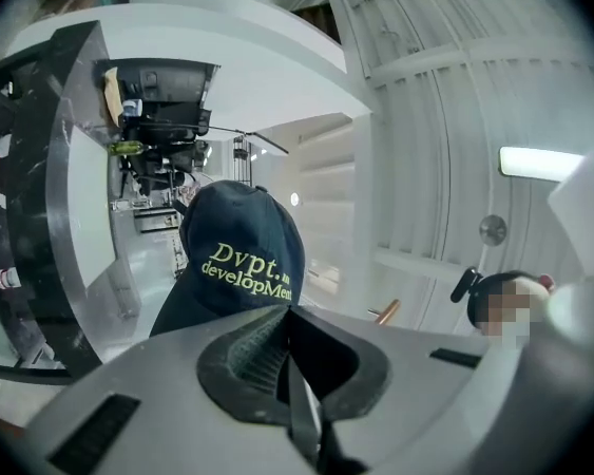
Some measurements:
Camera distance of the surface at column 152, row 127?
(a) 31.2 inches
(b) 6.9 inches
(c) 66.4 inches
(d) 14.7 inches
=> (a)
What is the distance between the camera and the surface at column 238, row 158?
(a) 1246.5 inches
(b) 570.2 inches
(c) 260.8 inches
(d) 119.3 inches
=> (c)
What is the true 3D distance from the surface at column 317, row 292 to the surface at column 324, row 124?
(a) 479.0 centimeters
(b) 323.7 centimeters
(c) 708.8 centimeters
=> (c)
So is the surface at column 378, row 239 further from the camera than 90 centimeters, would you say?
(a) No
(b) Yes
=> (b)
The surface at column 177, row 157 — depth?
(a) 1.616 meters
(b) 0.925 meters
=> (a)
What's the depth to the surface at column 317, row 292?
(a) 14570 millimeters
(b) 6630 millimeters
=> (b)
